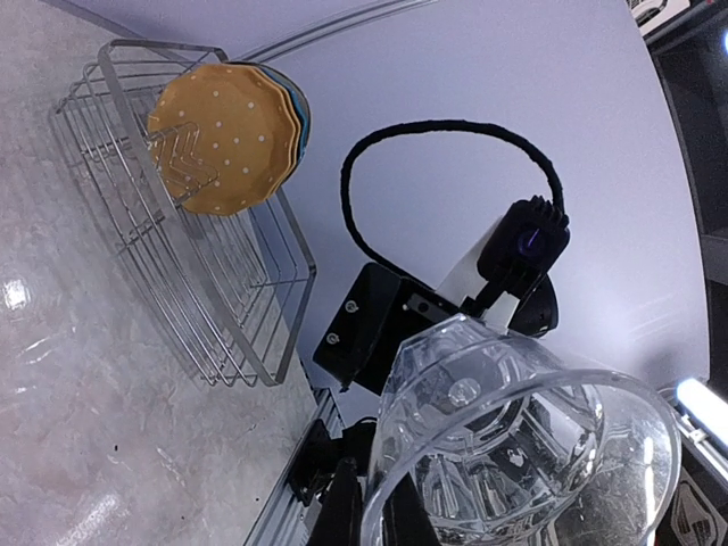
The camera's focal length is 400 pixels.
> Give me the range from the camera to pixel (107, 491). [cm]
26 cm
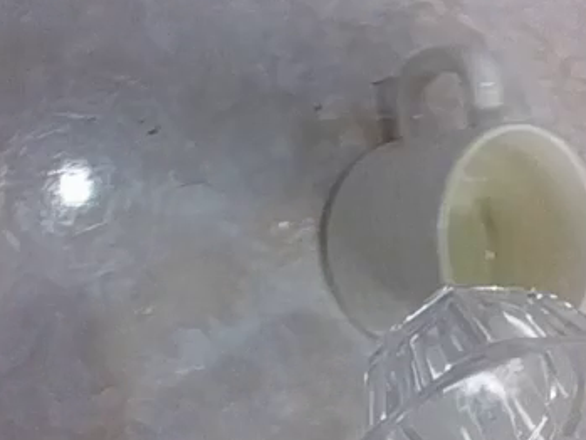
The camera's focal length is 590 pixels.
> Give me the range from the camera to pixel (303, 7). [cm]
28 cm
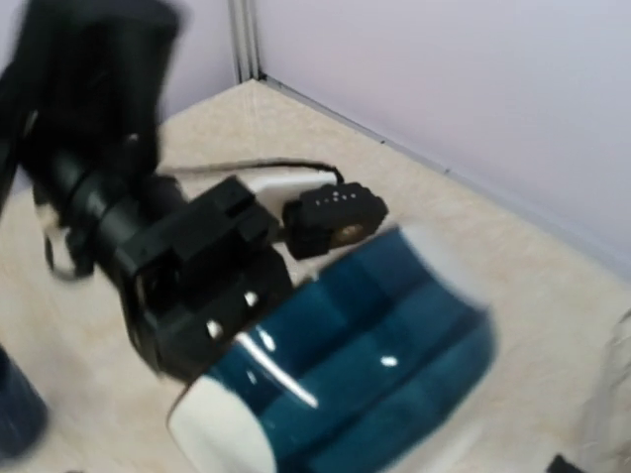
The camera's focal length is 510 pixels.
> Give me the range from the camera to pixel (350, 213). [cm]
26 cm
